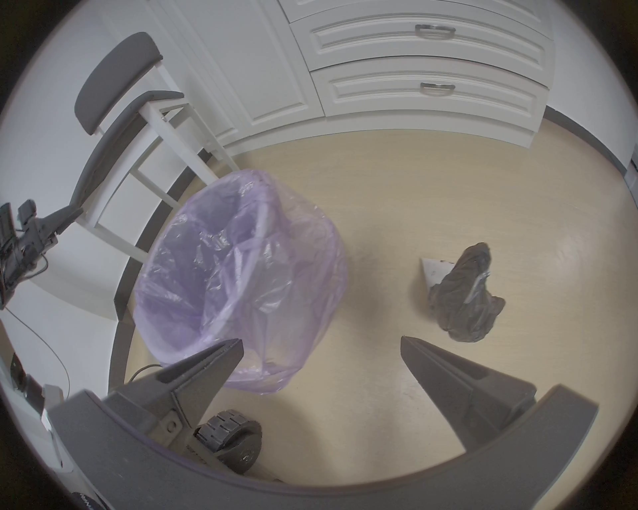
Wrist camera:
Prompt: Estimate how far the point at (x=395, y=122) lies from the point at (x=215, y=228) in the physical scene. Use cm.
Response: 67.3 cm

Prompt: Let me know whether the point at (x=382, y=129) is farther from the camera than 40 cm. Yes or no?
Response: Yes

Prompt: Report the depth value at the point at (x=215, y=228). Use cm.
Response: 24.7 cm

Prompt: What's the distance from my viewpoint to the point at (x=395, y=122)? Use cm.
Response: 49.7 cm

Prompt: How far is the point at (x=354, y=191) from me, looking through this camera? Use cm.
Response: 44.3 cm

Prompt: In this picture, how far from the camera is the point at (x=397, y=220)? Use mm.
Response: 364 mm

